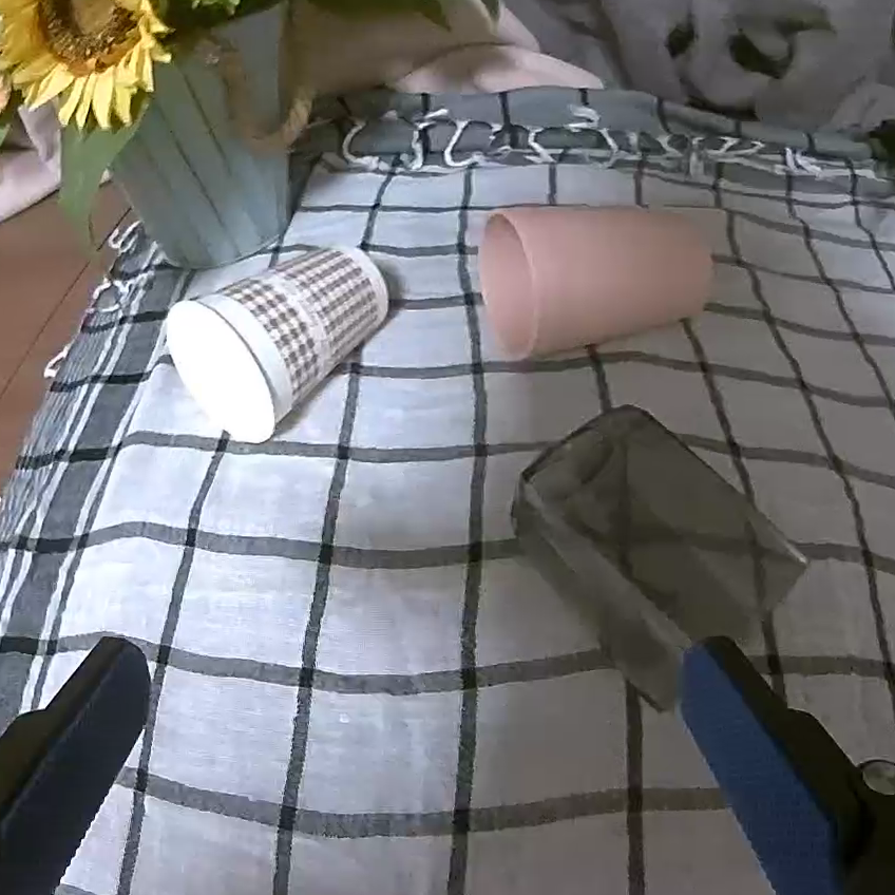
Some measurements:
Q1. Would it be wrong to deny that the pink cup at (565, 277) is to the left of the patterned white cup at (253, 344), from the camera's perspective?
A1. no

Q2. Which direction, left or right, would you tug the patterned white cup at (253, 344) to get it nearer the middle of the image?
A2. right

